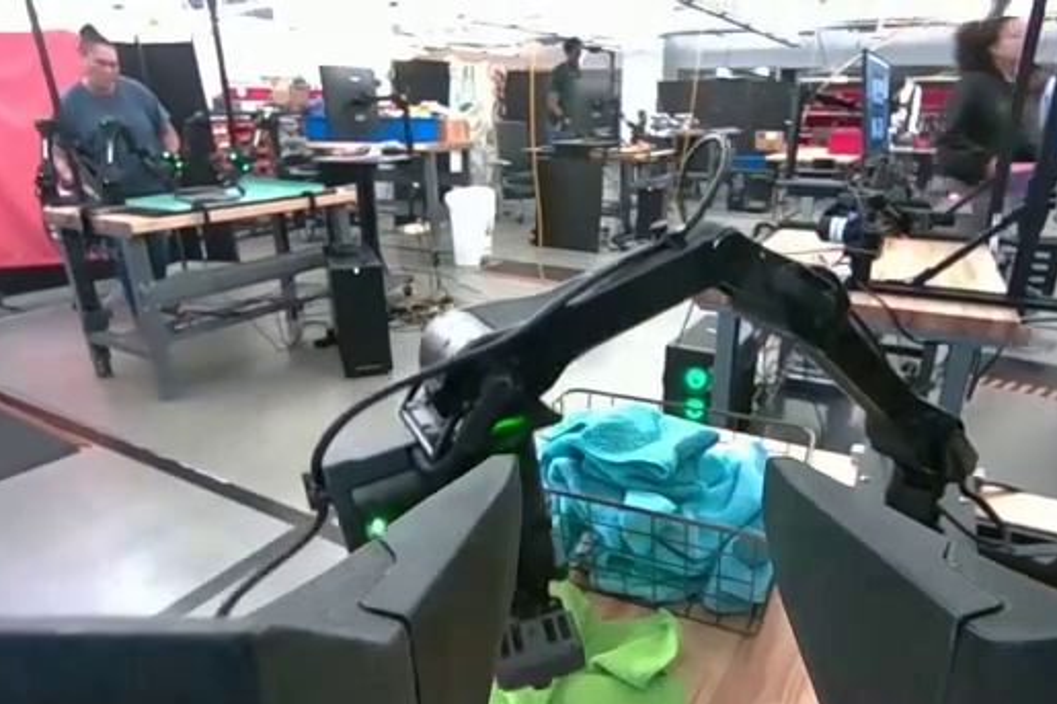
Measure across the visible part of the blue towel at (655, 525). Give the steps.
Real size ≈ 18.4 cm
Endpoints: (655, 409), (655, 604)
Size in the image = 604 − 409 = 195 px
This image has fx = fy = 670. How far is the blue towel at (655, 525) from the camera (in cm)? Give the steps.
Distance from the camera = focal length × real size ÷ size in the image = 670 × 18.4 ÷ 195 = 63.2 cm
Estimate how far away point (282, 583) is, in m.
1.970
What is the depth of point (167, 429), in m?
2.904
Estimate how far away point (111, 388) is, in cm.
333.4
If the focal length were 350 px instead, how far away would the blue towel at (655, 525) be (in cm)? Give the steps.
Distance from the camera = focal length × real size ÷ size in the image = 350 × 18.4 ÷ 195 = 33.0 cm
